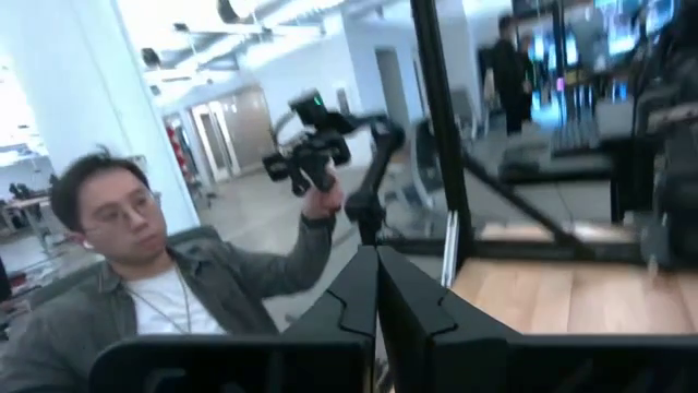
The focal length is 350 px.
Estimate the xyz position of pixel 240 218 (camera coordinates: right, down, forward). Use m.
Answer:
(-1.271, 0.234, 4.187)

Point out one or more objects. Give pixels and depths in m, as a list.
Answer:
- person [187,289]: 0.812 m

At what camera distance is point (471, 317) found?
0.209 ft

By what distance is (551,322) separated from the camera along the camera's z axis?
51.9 cm

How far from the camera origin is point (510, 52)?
3924 millimetres

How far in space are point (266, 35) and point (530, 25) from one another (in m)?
3.282

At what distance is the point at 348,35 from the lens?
464.8 centimetres

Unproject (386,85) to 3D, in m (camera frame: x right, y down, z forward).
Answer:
(0.548, -1.601, 4.991)

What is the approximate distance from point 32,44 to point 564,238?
277.6 cm

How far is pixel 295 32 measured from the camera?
4.776 m

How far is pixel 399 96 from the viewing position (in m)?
5.018

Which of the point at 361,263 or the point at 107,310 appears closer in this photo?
the point at 361,263

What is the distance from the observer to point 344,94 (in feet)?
16.219

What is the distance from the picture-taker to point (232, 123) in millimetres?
5148

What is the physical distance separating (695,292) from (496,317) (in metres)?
0.278

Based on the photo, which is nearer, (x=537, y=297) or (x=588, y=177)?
(x=537, y=297)

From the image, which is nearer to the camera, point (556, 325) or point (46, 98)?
point (556, 325)

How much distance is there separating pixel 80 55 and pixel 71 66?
0.274 ft
